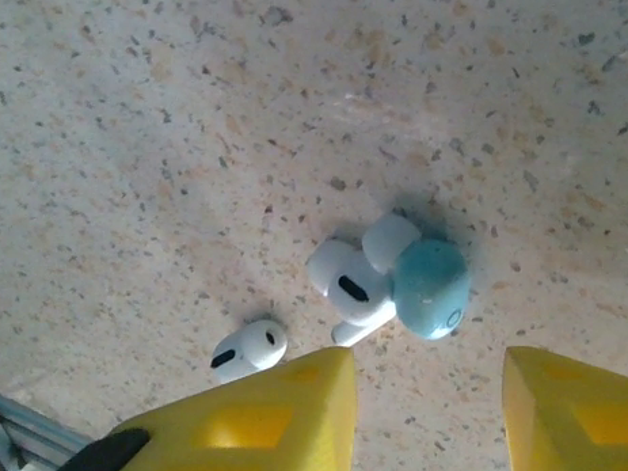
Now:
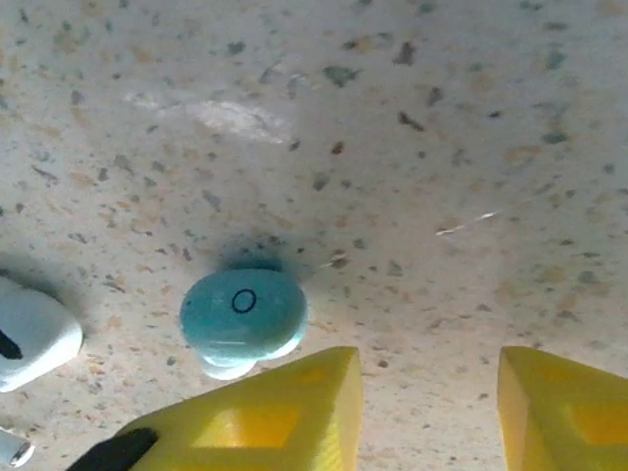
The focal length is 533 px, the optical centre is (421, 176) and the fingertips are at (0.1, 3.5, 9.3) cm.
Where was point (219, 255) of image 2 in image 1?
[525, 235]
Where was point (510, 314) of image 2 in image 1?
out of view
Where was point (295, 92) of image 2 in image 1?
out of view
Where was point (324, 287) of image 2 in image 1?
[624, 270]
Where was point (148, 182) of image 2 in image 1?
[475, 162]
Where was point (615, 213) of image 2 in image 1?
out of view
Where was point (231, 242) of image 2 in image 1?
[539, 221]
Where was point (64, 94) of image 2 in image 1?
[421, 84]
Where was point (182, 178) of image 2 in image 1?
[507, 159]
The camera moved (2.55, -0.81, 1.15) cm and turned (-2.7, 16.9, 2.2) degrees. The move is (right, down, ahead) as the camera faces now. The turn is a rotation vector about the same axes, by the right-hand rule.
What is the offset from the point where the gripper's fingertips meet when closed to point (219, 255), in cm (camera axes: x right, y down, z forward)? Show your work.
In image 1: (525, 235)
Lens distortion: small
Corrected for the turn = (525, 235) rotated by (2.7, -16.9, -2.2) degrees = (368, 208)
Parallax in x = 368 − 219 = 149 px
Pixels from centre = 368 − 421 = -53 px
Depth = (focal length × move right − pixels from centre × move ahead) / parallax = (533 × 2.55 − (-53) × 1.15) / 149 = (1359.15 − (-60.95)) / 149 = 1420.1 / 149 = 9.5 cm
Right of the camera = (x − centre x) × depth / focal length = (219 − 421) × 9.5 / 533 = -3.6 cm
Down from the camera = (y − centre y) × depth / focal length = (255 − 176) × 9.5 / 533 = 1.4 cm
Offset = (right, down, depth) − fingertips = (-3.6, 1.4, 9.5) − (0.1, 3.5, 9.3) = (-3.7, -2.1, 0.2) cm
Between the fingers? maybe
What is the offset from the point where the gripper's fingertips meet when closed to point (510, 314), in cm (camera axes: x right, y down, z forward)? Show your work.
In image 1: out of view, so can't triangulate
Estimated depth ≈ 9.5 cm
Right of the camera = (x − centre x) × depth / focal length = (510 − 421) × 9.5 / 533 = 1.6 cm
Down from the camera = (y − centre y) × depth / focal length = (314 − 176) × 9.5 / 533 = 2.5 cm
Offset = (right, down, depth) − fingertips = (1.6, 2.5, 9.5) − (0.1, 3.5, 9.3) = (1.5, -1.0, 0.2) cm
Between the fingers? maybe
